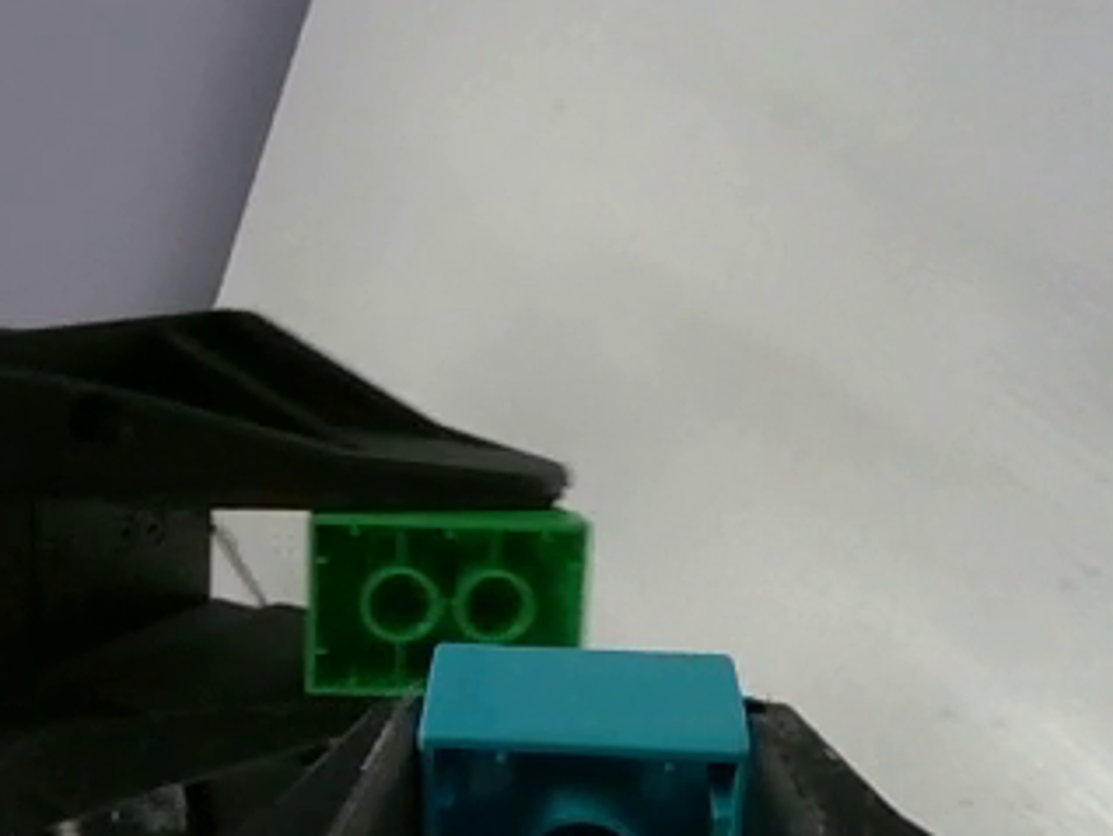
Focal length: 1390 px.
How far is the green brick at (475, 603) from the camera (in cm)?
23.4
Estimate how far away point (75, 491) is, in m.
0.210
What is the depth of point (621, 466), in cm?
49.7
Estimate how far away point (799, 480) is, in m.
0.434
